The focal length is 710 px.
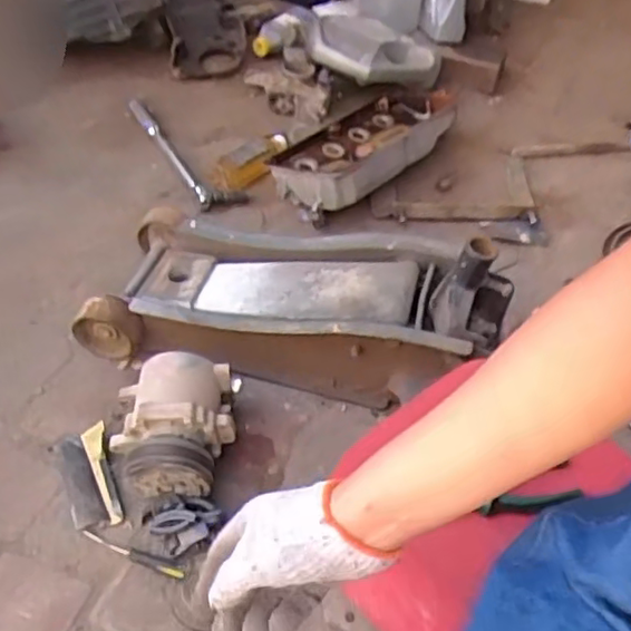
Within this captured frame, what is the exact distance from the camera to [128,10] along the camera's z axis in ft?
4.910

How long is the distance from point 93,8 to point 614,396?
138.3 cm

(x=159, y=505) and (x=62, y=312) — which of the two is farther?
(x=62, y=312)

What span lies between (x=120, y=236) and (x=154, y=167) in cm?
17.3

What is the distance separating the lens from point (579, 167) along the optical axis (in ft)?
4.593

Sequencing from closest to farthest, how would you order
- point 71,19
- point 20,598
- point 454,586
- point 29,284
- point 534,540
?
1. point 534,540
2. point 454,586
3. point 20,598
4. point 29,284
5. point 71,19

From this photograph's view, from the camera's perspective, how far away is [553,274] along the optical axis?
1.191 m

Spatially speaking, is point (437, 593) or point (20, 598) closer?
point (437, 593)

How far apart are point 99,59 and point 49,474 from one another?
98.2 centimetres

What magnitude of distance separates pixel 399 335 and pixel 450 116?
587mm

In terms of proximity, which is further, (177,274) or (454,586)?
(177,274)

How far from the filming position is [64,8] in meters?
1.378

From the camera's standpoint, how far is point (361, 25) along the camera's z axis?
4.975ft

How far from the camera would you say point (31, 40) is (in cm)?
142.9

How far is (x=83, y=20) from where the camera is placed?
142.9 centimetres

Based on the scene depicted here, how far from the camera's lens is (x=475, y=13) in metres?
1.755

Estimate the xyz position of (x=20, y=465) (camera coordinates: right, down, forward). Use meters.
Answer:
(-0.368, 0.187, 0.890)

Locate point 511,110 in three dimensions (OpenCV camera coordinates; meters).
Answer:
(0.414, -0.432, 1.506)

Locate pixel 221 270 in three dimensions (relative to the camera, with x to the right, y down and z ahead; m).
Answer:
(-0.138, -0.066, 1.046)

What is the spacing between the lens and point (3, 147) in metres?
1.346

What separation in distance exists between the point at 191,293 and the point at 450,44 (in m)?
0.942

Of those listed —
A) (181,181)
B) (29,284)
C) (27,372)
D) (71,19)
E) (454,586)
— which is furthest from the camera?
(71,19)

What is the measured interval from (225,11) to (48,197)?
71.9cm
